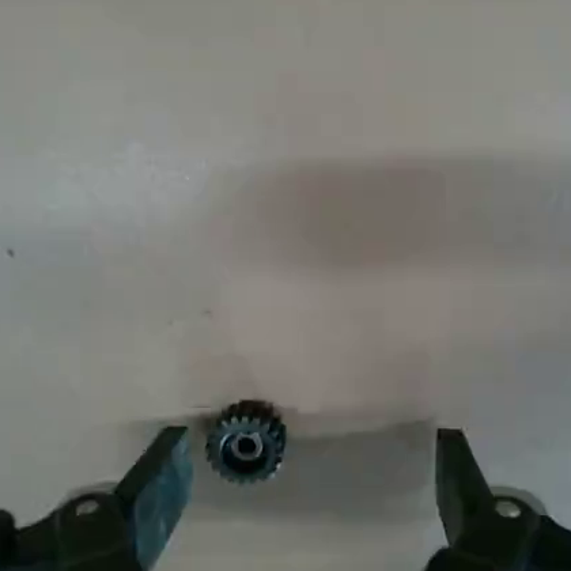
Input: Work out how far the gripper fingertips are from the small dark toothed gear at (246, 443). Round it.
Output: 2 centimeters
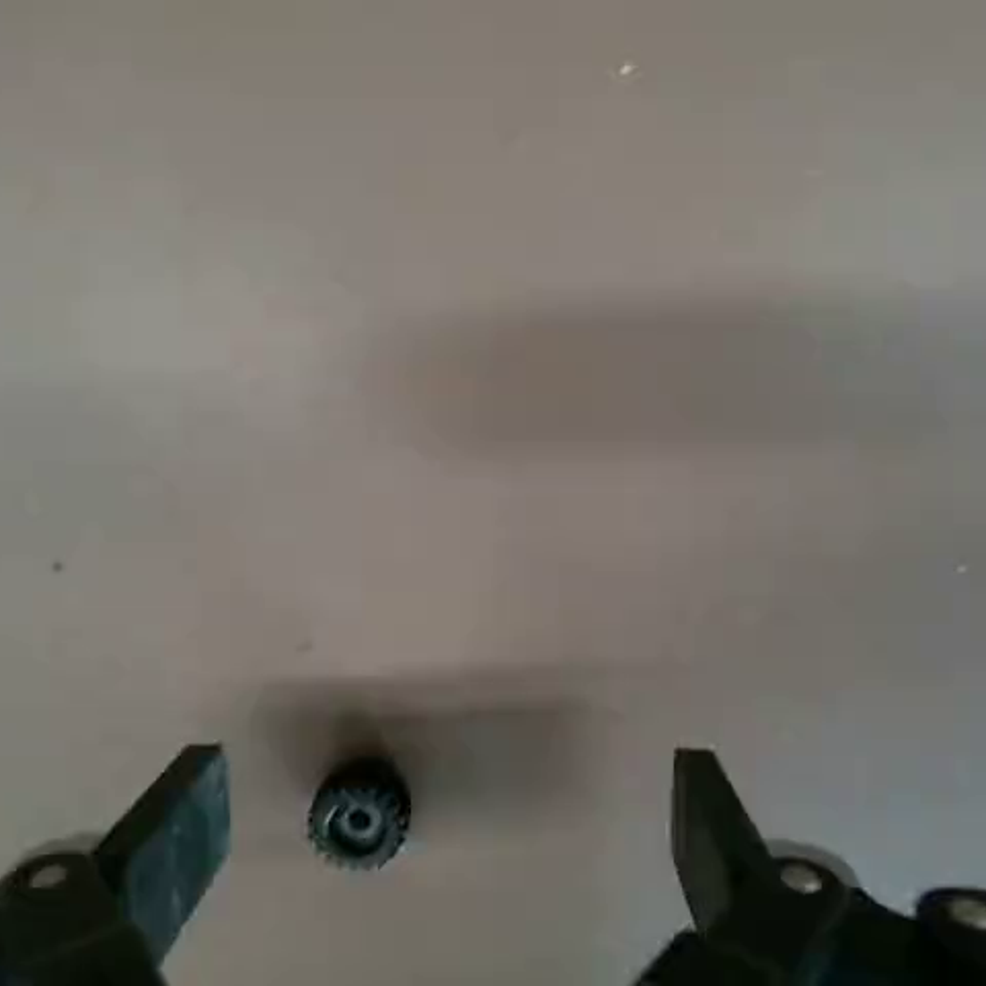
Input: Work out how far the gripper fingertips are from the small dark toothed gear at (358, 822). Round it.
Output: 4 centimeters
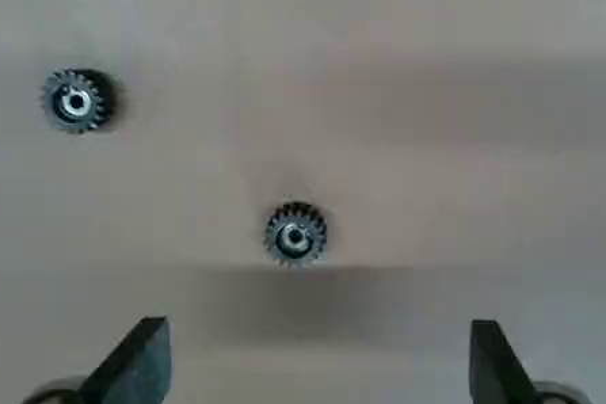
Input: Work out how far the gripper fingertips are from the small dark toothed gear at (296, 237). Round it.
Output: 4 centimeters
